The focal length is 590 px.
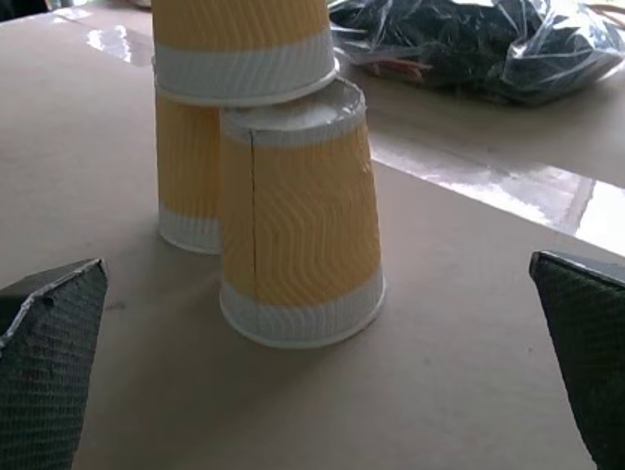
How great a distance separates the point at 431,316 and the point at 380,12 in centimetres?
23.7

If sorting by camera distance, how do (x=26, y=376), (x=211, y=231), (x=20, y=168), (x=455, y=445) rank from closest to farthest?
(x=26, y=376), (x=455, y=445), (x=211, y=231), (x=20, y=168)

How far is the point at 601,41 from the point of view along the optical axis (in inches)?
14.43

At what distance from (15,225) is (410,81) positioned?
0.280 m

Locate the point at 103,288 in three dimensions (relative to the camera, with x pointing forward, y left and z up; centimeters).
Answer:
(9.8, 3.6, -0.9)

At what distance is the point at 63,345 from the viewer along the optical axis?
8.0cm

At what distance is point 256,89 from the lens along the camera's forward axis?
0.190 metres

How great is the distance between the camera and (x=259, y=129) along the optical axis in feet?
0.607

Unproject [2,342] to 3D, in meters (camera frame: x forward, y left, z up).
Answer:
(0.065, 0.036, -0.012)

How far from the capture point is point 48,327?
0.249 feet

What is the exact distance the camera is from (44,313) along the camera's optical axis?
0.075 m

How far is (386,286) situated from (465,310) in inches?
1.25

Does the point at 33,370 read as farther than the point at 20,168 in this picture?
No

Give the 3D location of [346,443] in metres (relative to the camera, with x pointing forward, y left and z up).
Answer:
(0.179, -0.010, -0.062)

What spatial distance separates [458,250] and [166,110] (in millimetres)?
141

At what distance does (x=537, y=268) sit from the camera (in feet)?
0.340

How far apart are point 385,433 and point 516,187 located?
0.175m

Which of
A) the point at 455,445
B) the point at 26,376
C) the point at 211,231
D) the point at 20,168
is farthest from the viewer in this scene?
the point at 20,168

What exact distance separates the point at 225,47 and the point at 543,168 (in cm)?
21.4

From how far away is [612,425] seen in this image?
82 mm

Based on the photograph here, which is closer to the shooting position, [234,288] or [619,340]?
[619,340]

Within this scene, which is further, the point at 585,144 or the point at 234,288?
the point at 585,144

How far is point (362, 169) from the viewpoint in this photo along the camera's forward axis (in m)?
0.205
